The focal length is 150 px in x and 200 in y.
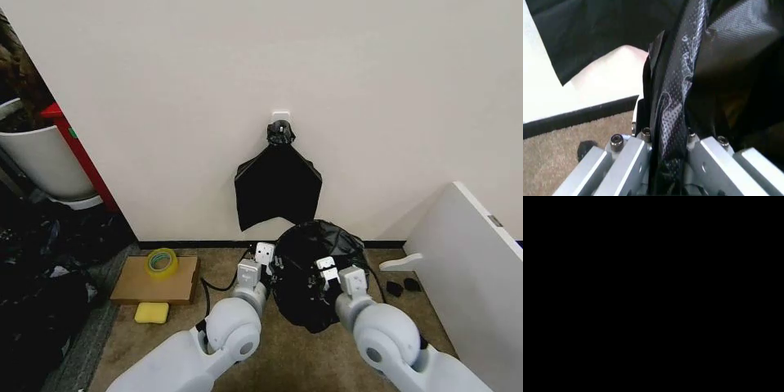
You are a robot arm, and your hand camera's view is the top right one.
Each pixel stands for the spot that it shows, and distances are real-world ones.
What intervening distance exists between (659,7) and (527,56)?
0.29m

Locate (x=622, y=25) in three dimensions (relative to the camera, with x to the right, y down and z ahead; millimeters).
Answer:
(-71, -123, 333)

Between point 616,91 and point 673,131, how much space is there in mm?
411

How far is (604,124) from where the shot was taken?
50.4cm

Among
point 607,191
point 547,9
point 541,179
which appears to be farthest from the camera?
point 541,179

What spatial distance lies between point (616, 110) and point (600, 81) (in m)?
0.12

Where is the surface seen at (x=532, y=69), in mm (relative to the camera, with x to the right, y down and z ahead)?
(-275, -48, 319)

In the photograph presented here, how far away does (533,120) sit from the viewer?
410 mm

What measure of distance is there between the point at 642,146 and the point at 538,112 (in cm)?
45.2

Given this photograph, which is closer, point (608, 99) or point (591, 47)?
point (591, 47)

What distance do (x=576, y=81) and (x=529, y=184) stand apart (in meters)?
0.24

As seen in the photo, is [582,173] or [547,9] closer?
[582,173]

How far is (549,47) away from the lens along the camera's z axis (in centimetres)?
24.5

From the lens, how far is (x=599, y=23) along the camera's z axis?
0.29m

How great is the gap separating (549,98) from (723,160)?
0.44 metres

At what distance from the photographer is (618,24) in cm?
32.6

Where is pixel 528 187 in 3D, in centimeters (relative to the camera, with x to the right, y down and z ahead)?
(-33.3, 17.9, 37.8)

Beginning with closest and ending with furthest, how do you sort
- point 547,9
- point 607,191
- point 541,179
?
point 607,191
point 547,9
point 541,179

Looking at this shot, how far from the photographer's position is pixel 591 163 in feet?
0.24

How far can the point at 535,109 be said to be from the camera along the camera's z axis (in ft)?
1.28

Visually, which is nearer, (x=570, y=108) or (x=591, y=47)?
(x=591, y=47)

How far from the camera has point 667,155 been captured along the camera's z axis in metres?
0.09

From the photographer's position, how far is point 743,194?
0.06 metres
